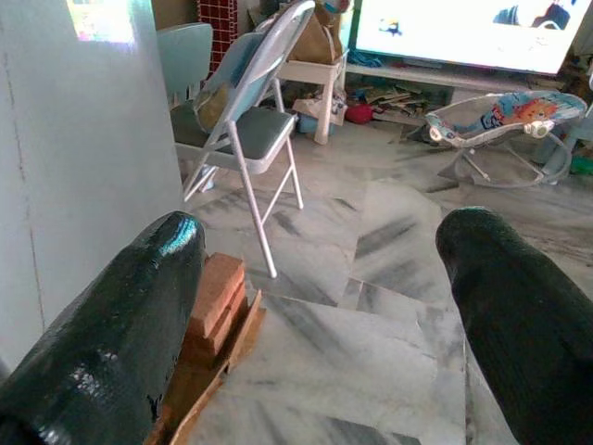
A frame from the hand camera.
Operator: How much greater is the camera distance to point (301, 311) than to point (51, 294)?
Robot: roughly 0.616 meters
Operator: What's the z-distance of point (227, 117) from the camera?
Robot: roughly 0.882 meters
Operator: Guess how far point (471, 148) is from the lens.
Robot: roughly 1.636 meters
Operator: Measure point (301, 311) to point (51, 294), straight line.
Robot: roughly 0.709 meters
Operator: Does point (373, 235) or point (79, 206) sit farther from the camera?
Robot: point (373, 235)
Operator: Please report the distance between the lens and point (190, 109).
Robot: roughly 1.108 meters
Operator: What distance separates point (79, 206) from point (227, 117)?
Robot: roughly 0.481 meters
